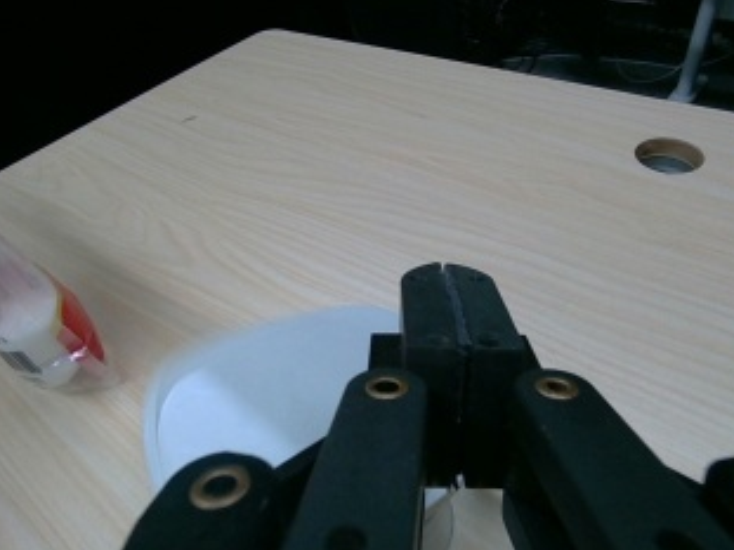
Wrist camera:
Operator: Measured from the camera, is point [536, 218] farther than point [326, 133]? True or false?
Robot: false
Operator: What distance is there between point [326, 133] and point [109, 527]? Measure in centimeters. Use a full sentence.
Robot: A straight line from point [326, 133] to point [109, 527] would be 35.4 cm long.
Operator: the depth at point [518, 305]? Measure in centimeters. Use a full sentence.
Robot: The depth of point [518, 305] is 31.0 cm.
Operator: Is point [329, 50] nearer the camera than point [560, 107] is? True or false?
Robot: false
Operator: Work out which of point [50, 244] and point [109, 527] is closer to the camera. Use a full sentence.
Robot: Of point [50, 244] and point [109, 527], the shallower in depth is point [109, 527].
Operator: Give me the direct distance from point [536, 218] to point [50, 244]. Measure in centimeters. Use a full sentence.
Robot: Taking depth into account, point [536, 218] and point [50, 244] are 38.7 cm apart.
